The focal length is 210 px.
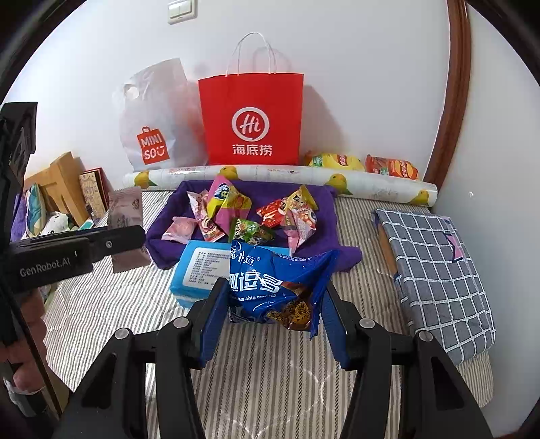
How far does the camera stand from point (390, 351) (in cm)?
5.5

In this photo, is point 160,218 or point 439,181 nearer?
point 160,218

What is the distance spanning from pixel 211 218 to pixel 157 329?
21.6cm

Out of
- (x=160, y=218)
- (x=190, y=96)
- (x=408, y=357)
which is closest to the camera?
(x=408, y=357)

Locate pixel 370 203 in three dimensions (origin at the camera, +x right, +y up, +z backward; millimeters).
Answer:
(237, 65, -475)

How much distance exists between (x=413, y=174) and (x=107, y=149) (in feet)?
3.503

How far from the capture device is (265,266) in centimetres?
10.8

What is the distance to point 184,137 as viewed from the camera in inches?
17.25

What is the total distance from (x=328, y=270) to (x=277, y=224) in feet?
0.921

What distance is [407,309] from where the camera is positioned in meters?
0.253

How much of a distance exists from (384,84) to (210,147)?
0.504 metres

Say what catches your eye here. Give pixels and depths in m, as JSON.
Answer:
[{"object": "light blue pack", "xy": [199, 270], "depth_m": 0.258}, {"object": "red paper bag", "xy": [251, 118], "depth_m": 0.407}, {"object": "purple cloth", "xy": [160, 248], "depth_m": 0.316}, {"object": "white Miniso bag", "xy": [152, 131], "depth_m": 0.402}, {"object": "blue cookie bag", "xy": [273, 286], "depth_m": 0.103}]

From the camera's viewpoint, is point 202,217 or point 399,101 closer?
point 202,217

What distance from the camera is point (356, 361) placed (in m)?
0.059

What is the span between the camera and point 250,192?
46.2 centimetres

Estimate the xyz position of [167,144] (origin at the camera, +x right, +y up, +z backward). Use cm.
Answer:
(-26.0, 20.8, -42.9)

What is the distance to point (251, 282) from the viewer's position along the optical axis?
10.5cm

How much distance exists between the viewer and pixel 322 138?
21.46 inches
